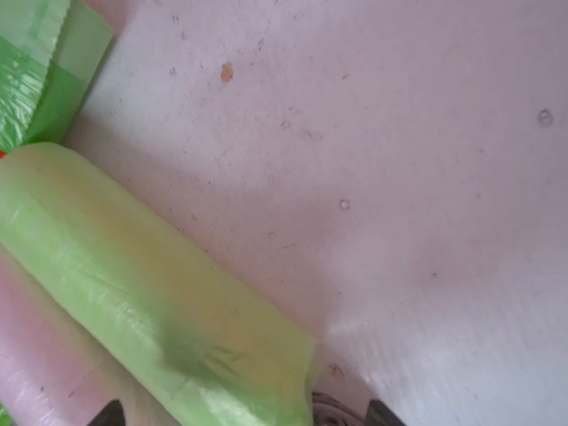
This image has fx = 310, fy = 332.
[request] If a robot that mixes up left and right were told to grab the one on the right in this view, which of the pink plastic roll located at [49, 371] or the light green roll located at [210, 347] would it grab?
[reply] The pink plastic roll.
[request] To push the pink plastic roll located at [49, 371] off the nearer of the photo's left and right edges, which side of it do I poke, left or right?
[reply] Right.
